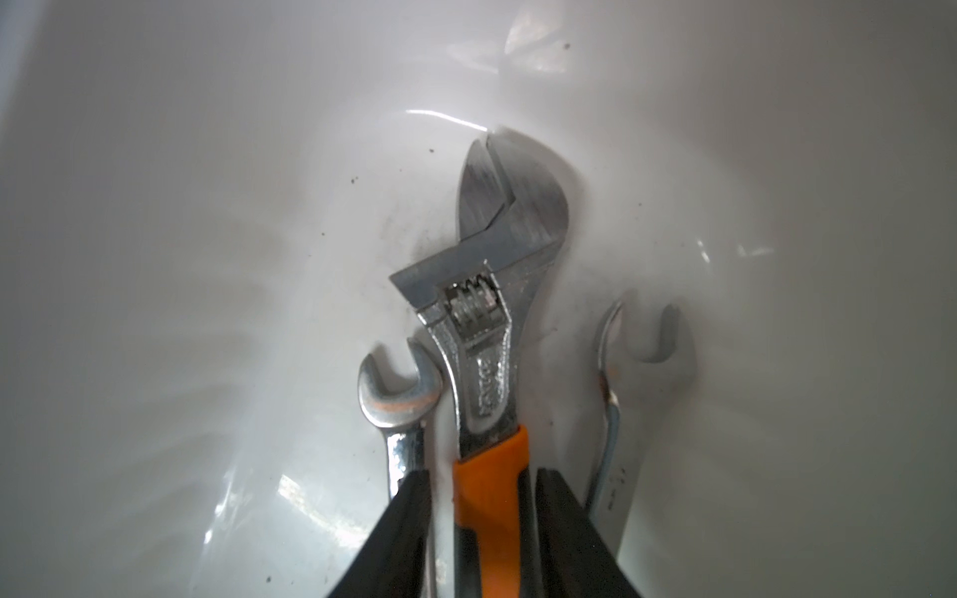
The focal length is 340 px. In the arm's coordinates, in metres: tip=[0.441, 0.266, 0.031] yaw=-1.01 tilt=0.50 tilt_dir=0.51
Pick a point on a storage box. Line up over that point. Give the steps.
Storage box: pixel (207, 155)
Going straight down, the gripper lands at: (480, 487)
Offset right in the picture ≈ -0.085 m
Offset up in the picture ≈ 0.091 m
Picture right, in the arm's axes = (cos(yaw), sin(yaw)) = (cos(-1.01), sin(-1.01)) = (0.532, -0.847)
Picture up, in the arm's axes = (-sin(yaw), cos(yaw)) = (0.847, 0.532)
Move = offset right · picture right + offset up · picture up = -0.085 · (0.532, -0.847) + 0.091 · (0.847, 0.532) = (0.032, 0.120) m
Target = tip + move = (0.441, 0.266) + (0.032, 0.120) = (0.473, 0.386) m
Length of the move = √(0.032² + 0.120²) = 0.124 m
Lined up before the move (within 0.02 m)? 0.124 ≥ 0.02, so no
